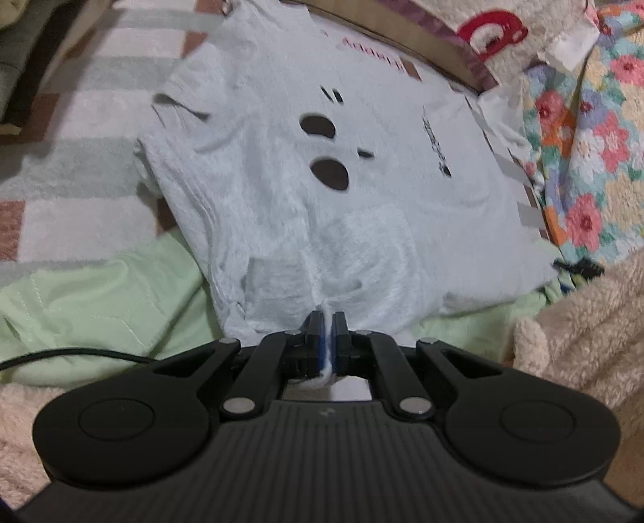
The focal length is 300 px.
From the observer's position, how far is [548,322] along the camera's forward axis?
0.170 meters

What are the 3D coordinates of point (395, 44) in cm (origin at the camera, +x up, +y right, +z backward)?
(48.1, 15.8, -53.5)

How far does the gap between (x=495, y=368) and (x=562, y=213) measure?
0.875 m

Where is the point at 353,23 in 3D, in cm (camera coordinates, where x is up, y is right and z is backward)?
(49.1, 5.9, -48.3)

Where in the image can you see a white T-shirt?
(362, 194)

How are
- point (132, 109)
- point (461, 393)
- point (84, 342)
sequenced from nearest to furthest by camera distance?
point (461, 393) < point (84, 342) < point (132, 109)

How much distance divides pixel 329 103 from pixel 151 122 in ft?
0.719

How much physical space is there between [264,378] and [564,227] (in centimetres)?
91.3

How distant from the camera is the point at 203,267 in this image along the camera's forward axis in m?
0.180

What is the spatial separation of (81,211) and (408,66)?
0.648 metres

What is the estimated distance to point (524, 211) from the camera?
60.2 cm

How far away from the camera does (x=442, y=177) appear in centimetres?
42.2

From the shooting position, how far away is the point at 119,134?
21.9 cm

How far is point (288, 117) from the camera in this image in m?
0.299

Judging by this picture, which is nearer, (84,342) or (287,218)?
(84,342)

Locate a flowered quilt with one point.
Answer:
(595, 132)

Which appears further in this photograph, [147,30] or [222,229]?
[147,30]

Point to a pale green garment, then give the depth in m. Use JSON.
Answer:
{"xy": [92, 297], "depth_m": 0.136}

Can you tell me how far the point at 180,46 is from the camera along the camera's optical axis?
28.1 centimetres

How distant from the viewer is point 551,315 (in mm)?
173

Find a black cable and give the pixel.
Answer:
[60,352]
